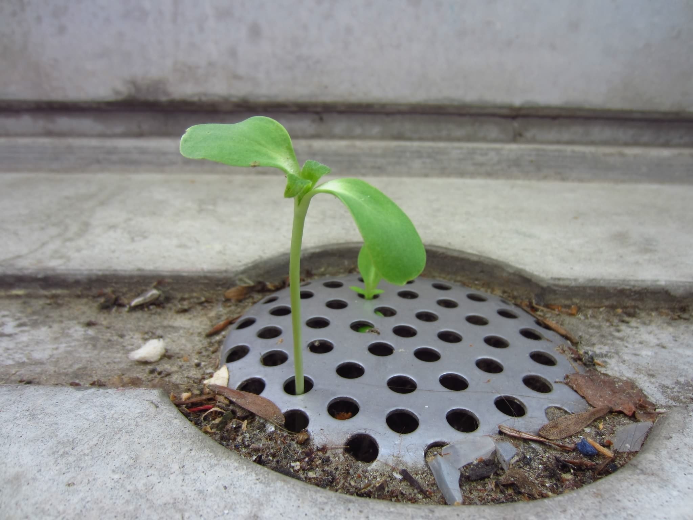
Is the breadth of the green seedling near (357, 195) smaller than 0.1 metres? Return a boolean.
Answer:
true
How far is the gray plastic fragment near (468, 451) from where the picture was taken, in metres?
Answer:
0.153 metres
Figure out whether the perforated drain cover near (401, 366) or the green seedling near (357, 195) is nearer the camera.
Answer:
the green seedling
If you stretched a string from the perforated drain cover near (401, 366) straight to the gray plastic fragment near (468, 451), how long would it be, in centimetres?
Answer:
3.7 centimetres
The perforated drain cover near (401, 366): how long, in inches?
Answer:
4.2 inches
